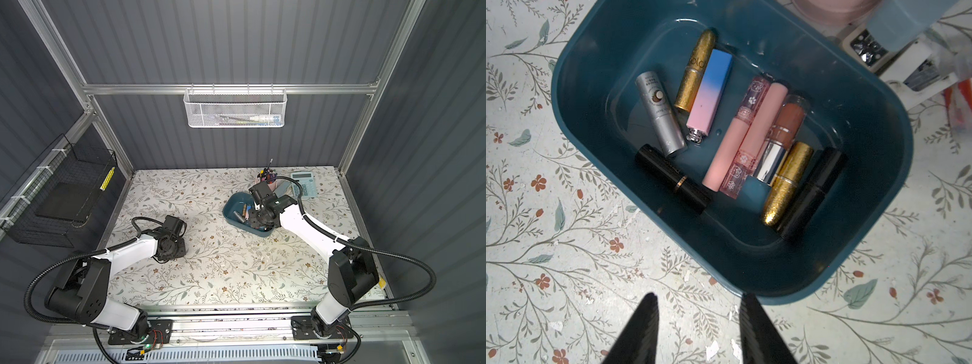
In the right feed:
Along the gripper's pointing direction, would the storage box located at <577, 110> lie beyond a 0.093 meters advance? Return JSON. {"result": true}
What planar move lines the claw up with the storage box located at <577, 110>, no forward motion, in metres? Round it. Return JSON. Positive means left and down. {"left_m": 0.11, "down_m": -0.04}
